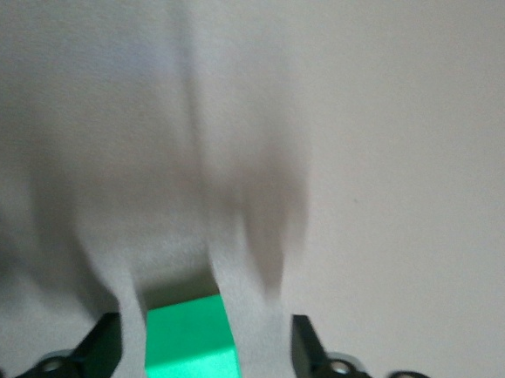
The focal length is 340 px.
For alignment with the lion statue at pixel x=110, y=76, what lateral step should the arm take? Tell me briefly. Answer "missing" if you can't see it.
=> missing
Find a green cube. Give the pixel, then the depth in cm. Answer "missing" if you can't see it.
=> x=192, y=357, 12.4 centimetres
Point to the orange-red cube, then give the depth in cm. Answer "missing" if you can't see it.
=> missing
